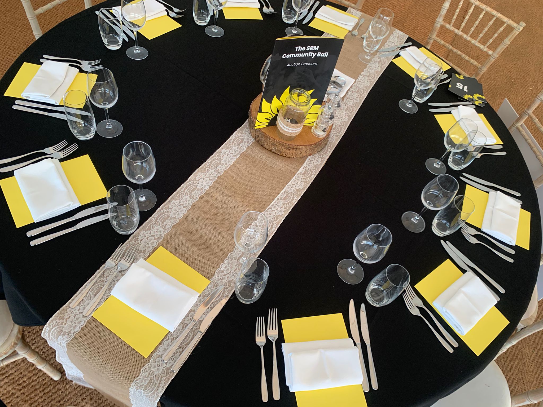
### Is the yellow placemat at (138, 322)'s width under 2 in?
1: No 2: Yes
1

### What's the span of the wine glass at (104, 99) along its longest direction?
1: 4.6 in 2: 6.9 in
2

### If you measured the longest edge of the folded white linen at (154, 295) and of the yellow placemat at (138, 322), which would be greater?
1: the yellow placemat 2: the folded white linen
1

### Can you estimate how wide the wine glass at (104, 99) actually is?
1: 2.7 in 2: 5.2 in
1

